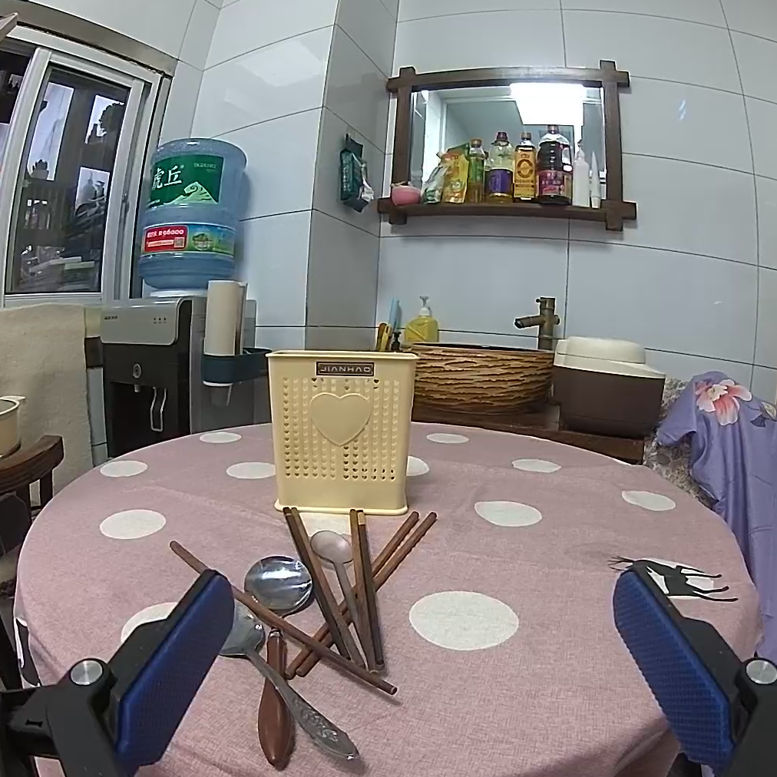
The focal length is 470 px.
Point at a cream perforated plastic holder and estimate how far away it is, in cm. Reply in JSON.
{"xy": [342, 434], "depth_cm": 44.2}
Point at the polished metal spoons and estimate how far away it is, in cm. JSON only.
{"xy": [277, 585], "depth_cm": 28.9}
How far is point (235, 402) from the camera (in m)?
1.134
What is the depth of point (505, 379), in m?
0.990
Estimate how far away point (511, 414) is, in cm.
103.5
